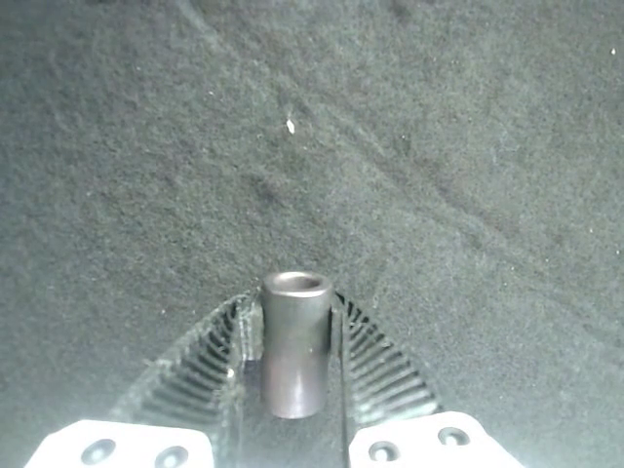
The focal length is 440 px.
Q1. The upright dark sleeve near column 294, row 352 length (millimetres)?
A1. about 39mm

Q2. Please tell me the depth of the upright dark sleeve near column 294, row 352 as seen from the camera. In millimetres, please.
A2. about 115mm

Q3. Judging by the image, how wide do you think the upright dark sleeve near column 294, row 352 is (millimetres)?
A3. about 18mm

